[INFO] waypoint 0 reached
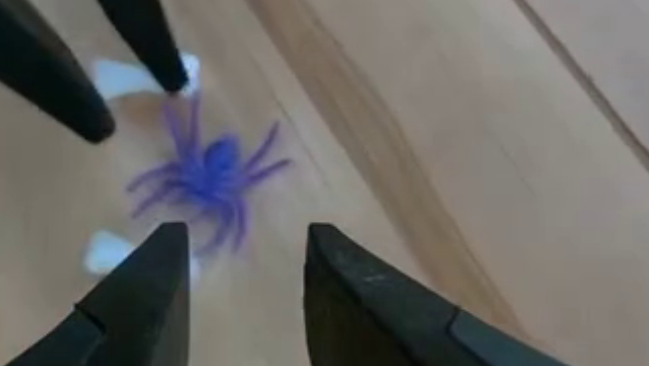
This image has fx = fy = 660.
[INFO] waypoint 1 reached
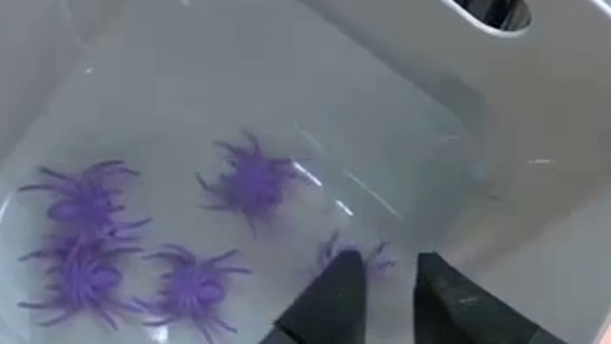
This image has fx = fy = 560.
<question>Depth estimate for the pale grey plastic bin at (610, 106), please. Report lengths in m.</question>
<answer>0.120</answer>
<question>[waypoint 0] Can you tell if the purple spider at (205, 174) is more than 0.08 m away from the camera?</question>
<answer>Yes</answer>
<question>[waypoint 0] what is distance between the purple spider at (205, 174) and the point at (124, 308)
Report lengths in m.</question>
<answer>0.069</answer>
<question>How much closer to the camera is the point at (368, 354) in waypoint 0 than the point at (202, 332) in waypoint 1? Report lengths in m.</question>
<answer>0.088</answer>
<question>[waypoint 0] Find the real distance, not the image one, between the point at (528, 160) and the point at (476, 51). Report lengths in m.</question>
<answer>0.023</answer>
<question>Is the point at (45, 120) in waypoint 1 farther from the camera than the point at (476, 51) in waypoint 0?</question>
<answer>Yes</answer>
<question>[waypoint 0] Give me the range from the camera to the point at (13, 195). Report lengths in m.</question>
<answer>0.143</answer>
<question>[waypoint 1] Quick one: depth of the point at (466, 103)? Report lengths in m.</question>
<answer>0.168</answer>
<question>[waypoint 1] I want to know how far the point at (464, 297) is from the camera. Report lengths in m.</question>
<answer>0.083</answer>
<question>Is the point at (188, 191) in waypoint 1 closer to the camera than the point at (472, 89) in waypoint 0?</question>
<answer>No</answer>
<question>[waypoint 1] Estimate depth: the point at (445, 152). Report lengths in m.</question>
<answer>0.180</answer>
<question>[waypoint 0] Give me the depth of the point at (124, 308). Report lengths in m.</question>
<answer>0.073</answer>
